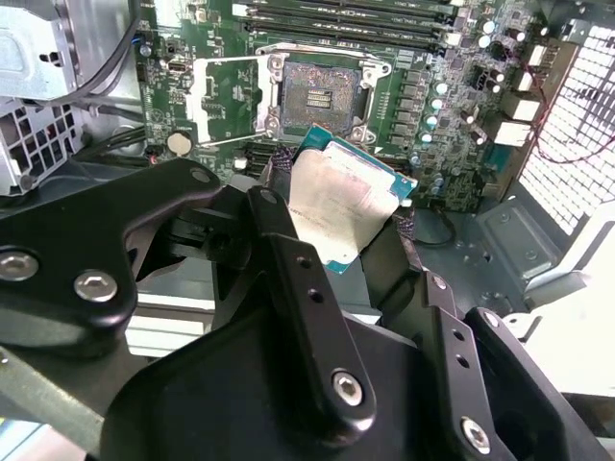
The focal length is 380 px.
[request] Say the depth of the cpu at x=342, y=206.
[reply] around 143 millimeters
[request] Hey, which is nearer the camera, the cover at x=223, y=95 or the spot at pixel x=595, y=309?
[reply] the spot at pixel x=595, y=309
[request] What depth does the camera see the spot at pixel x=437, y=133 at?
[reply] around 316 millimeters
